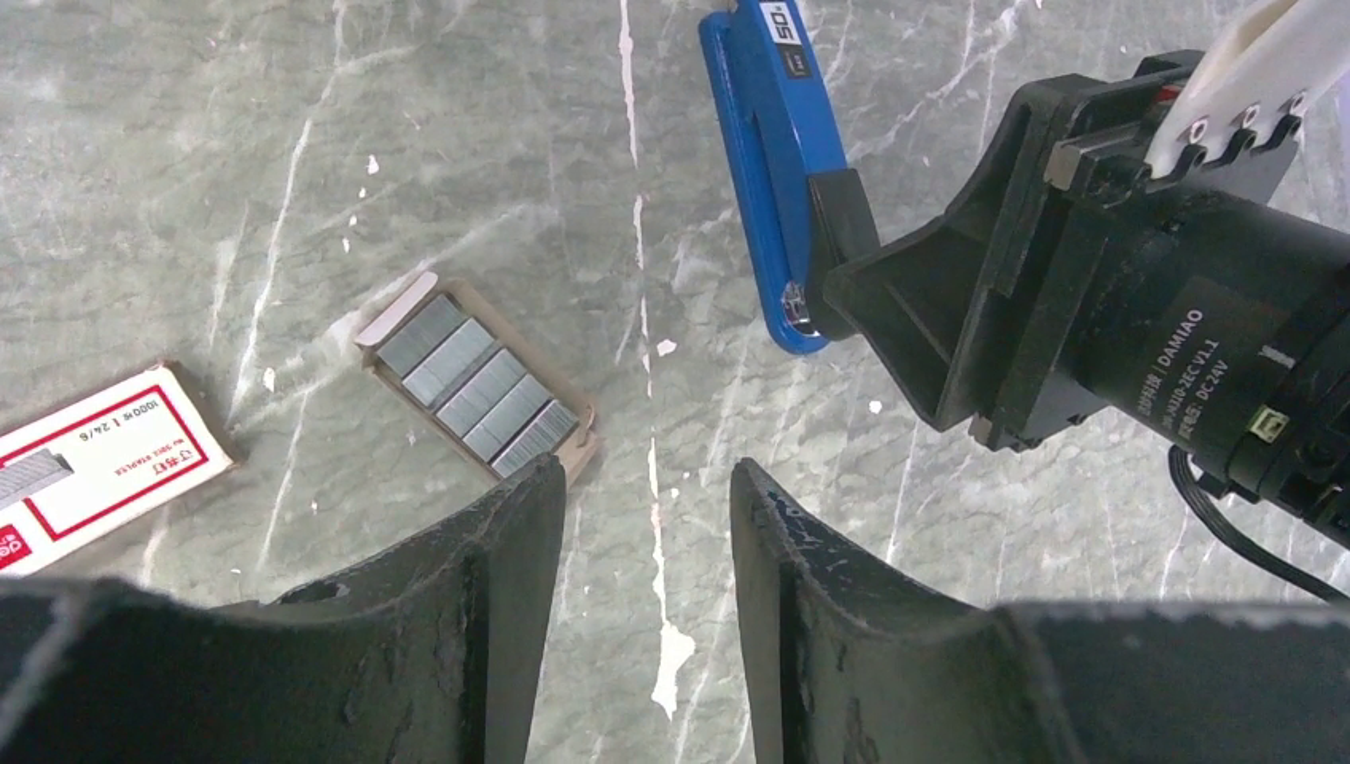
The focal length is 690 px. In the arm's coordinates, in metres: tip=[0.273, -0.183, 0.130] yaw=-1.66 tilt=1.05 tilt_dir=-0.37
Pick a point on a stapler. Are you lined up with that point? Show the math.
Stapler: pixel (766, 177)
Spot straight below the gripper: (519, 459)
Gap right in the image ≈ 0.099 m
Gap up in the image ≈ 0.121 m
Image right, in the arm's axes = (cos(yaw), sin(yaw)) = (cos(-1.66), sin(-1.66)) = (-0.089, -0.996)
Image up, in the arm's axes = (-sin(yaw), cos(yaw)) = (0.996, -0.089)
Move = gap right * image right + gap up * image up = 0.099 * (-0.089, -0.996) + 0.121 * (0.996, -0.089) = (0.112, -0.109) m
New position = tip + move = (0.273, -0.183) + (0.112, -0.109) = (0.385, -0.292) m
Length of the move = sqrt(0.112^2 + (-0.109)^2) = 0.156 m
Lined up (within 0.02 m)? 0.156 >= 0.02, so no
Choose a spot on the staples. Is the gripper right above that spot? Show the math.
Staples: pixel (476, 387)
Spot straight below the gripper: (519, 459)
Gap right in the image ≈ -0.017 m
Gap up in the image ≈ 0.026 m
Image right, in the arm's axes = (cos(yaw), sin(yaw)) = (cos(-1.66), sin(-1.66)) = (-0.089, -0.996)
Image up, in the arm's axes = (-sin(yaw), cos(yaw)) = (0.996, -0.089)
Move = gap right * image right + gap up * image up = -0.017 * (-0.089, -0.996) + 0.026 * (0.996, -0.089) = (0.027, 0.015) m
New position = tip + move = (0.273, -0.183) + (0.027, 0.015) = (0.300, -0.168) m
Length of the move = sqrt(0.027^2 + 0.015^2) = 0.031 m
Lined up (within 0.02 m)? 0.031 >= 0.02, so no
